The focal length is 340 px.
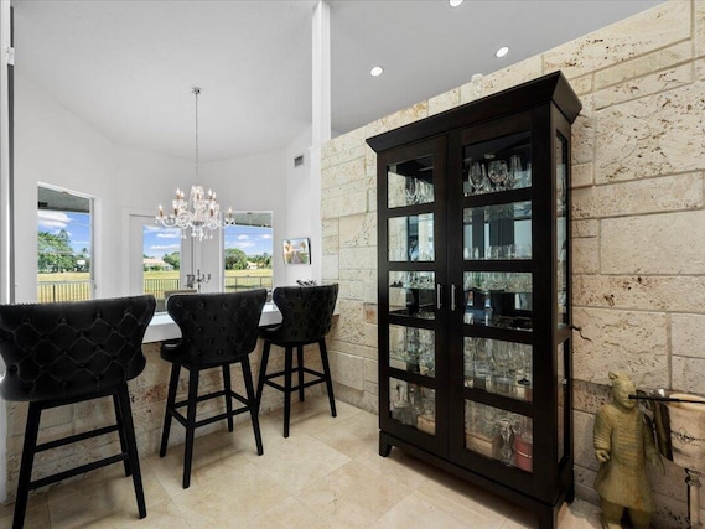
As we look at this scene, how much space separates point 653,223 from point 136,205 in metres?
6.76

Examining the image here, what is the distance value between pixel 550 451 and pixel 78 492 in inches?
94.8

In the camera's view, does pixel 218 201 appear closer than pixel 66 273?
No

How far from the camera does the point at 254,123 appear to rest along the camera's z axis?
16.9 ft

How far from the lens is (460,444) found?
1737 mm

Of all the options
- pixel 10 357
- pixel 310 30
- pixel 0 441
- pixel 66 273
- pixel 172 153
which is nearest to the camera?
pixel 10 357

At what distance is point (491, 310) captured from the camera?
5.68 feet

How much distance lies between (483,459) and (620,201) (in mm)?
1415

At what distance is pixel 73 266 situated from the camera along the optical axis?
4941mm

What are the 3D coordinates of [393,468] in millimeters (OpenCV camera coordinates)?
(251, 1226, 2015)

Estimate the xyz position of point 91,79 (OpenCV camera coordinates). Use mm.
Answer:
(-2903, -2061, 3925)

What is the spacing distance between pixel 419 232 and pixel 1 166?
2.26m

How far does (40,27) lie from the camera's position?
312 cm

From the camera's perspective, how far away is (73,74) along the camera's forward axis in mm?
3829

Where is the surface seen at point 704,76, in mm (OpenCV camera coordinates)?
(1462, -782, 1325)

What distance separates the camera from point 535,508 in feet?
4.81

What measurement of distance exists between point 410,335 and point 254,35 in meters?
3.16

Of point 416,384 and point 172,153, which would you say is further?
point 172,153

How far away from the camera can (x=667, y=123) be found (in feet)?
4.63

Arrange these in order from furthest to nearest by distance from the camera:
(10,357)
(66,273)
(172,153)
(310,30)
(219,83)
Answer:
(172,153), (66,273), (219,83), (310,30), (10,357)

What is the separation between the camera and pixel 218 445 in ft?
7.64

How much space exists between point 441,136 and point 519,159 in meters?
0.43

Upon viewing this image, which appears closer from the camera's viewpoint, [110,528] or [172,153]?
[110,528]
